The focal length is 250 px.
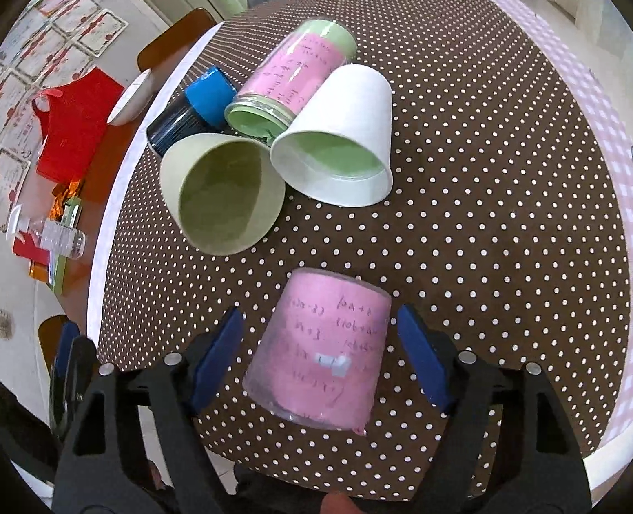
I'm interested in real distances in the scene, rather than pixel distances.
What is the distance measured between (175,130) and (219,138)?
0.129 meters

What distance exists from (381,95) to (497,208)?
10.7 centimetres

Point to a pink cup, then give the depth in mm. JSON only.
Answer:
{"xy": [323, 350], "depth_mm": 101}

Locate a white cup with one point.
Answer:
(339, 142)

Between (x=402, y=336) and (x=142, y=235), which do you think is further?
(x=142, y=235)

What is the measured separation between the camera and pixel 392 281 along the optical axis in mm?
151

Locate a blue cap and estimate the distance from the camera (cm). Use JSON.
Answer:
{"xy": [210, 97], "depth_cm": 19.4}

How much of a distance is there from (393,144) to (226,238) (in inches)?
5.64

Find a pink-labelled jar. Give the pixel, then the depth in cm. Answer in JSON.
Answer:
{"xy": [294, 73], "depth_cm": 14.8}

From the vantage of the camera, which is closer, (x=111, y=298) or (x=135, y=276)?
(x=135, y=276)

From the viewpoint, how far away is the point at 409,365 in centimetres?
13.5

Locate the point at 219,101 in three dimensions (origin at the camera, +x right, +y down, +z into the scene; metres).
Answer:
(-0.096, -0.151, 0.199)

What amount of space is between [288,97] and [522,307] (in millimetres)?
209

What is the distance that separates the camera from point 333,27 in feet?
0.497

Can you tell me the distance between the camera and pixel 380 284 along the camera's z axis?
153 mm

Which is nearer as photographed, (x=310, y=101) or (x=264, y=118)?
(x=310, y=101)

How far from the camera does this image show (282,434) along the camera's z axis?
0.149 meters

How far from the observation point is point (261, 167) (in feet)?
0.574

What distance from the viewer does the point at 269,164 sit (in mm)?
163

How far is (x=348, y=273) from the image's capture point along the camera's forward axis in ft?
0.532

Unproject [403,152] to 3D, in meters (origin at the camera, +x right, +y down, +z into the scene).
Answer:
(0.064, -0.077, 0.167)

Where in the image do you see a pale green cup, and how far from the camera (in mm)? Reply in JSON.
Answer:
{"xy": [223, 193], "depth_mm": 189}
